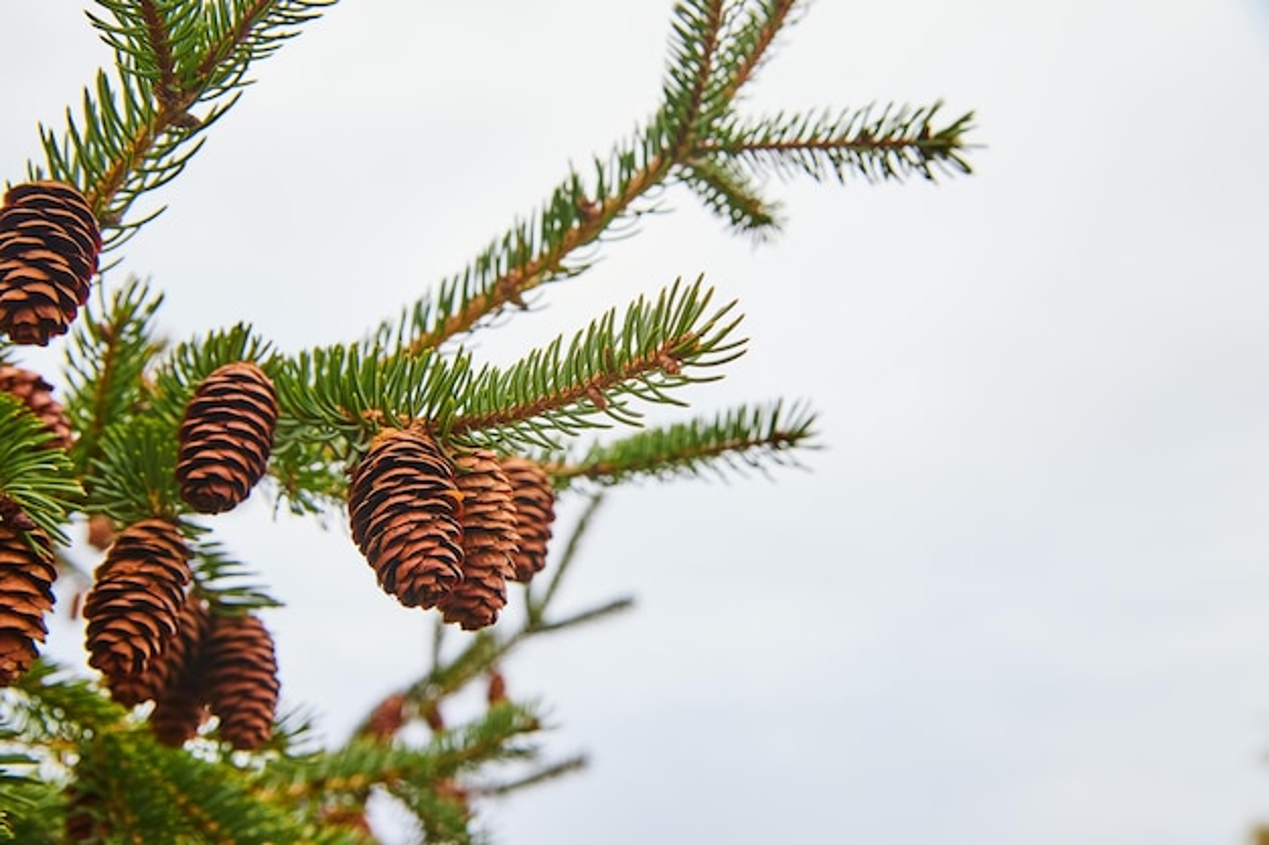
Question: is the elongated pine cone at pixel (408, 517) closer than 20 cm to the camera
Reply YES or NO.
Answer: NO

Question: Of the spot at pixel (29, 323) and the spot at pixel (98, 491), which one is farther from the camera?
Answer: the spot at pixel (98, 491)

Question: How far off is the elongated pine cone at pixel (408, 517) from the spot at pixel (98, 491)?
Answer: 15.9 cm

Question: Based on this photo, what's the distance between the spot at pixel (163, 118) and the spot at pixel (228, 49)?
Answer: 3.2 cm

